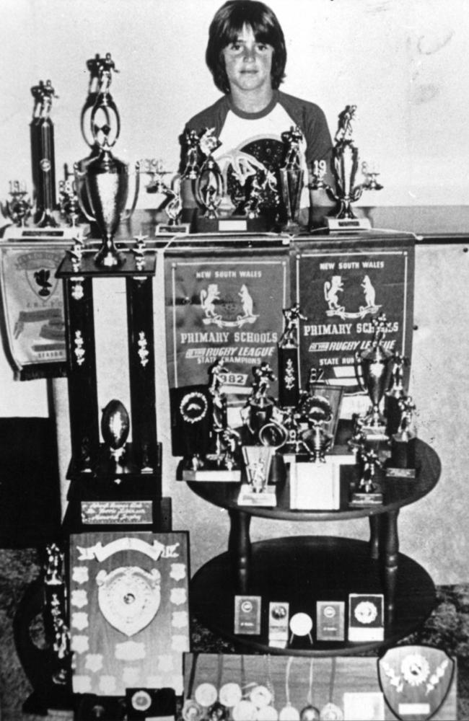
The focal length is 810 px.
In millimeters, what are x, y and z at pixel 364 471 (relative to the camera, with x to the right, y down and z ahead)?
(394, 337, 2455)

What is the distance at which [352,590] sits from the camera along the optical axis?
2.69 m

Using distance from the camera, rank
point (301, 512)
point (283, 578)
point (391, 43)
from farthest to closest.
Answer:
point (391, 43) → point (283, 578) → point (301, 512)

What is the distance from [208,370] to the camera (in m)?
2.79

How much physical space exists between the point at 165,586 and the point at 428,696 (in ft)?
2.77

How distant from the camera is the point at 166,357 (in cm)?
282

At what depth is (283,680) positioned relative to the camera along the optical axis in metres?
2.47

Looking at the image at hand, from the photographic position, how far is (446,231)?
2826 mm

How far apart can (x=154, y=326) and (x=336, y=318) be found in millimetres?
624

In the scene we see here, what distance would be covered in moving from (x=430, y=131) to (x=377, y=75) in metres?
0.33

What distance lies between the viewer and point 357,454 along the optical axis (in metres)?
2.53

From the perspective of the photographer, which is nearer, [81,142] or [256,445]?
[256,445]

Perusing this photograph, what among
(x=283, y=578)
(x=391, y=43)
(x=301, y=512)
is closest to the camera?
(x=301, y=512)

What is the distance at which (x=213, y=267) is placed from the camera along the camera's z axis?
8.84ft

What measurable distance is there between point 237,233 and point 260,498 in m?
0.89

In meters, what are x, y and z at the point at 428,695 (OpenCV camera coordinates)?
(0.57, 0.98, 2.38)

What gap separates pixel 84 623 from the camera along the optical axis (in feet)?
8.23

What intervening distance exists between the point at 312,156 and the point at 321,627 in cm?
195

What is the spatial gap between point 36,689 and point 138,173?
193 cm

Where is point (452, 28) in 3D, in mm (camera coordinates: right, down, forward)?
(892, -1358, 3320)

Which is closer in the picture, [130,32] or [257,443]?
[257,443]

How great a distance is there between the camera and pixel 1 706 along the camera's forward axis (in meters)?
2.57

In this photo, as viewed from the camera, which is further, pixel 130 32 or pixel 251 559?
pixel 130 32
